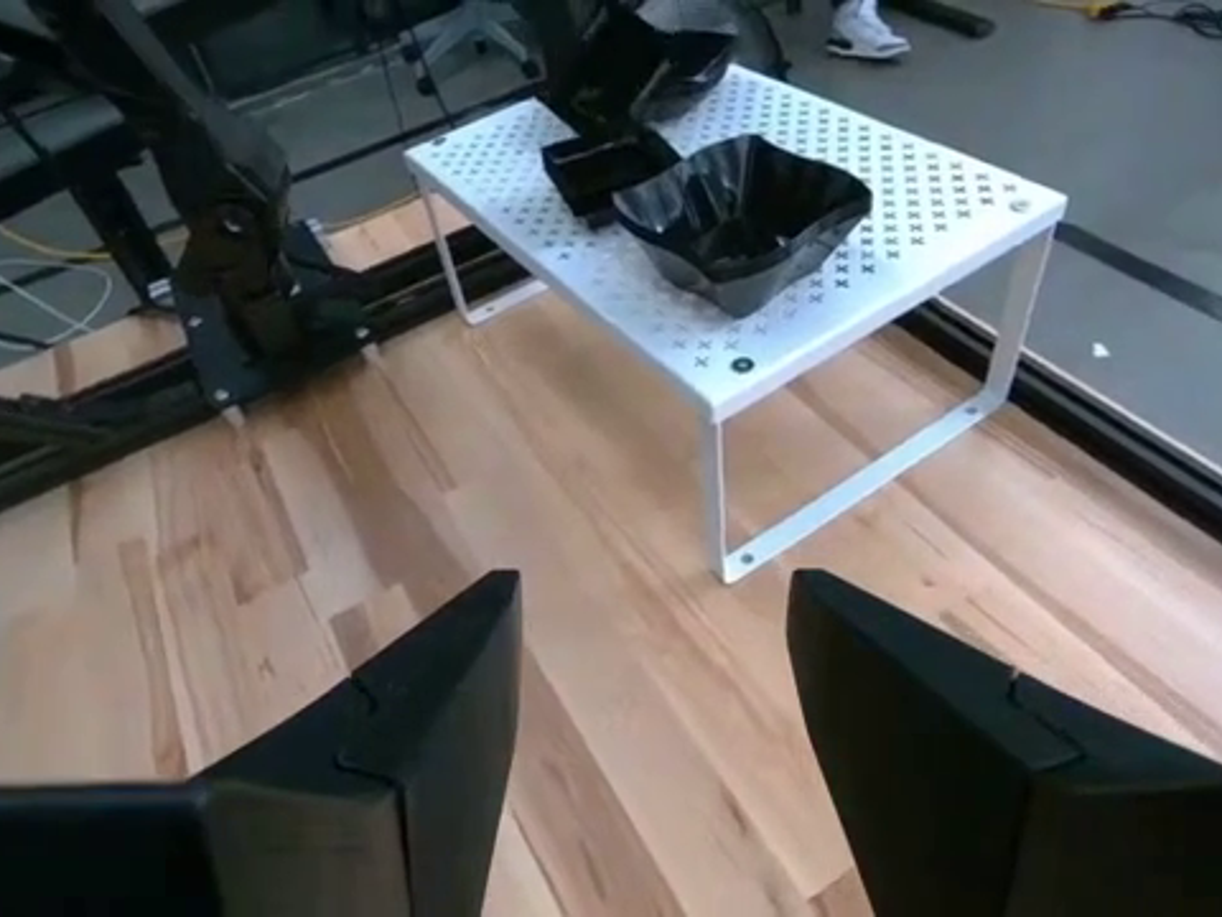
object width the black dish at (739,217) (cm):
8.7
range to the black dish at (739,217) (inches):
15.8
